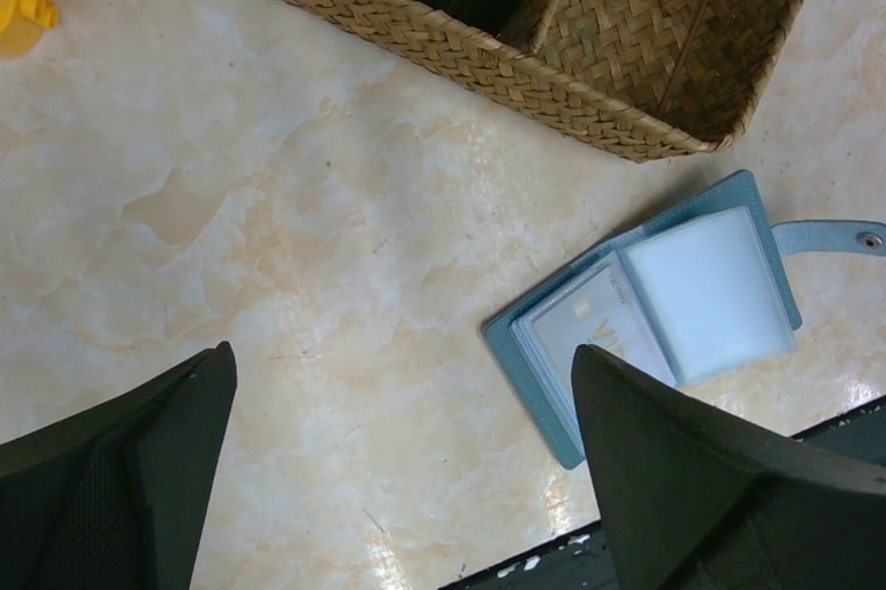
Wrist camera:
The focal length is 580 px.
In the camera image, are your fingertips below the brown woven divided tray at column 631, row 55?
Yes.
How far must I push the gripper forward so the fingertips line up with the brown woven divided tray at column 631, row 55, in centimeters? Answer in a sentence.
Ignoring sideways offset, the brown woven divided tray at column 631, row 55 is ahead of the fingertips along the tool axis by 18.8 cm.
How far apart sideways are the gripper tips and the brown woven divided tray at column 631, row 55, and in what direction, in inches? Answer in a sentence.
The horizontal offset in the image from the tool tip to the brown woven divided tray at column 631, row 55 is 4.4 in to the right.
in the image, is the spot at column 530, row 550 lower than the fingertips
Yes.
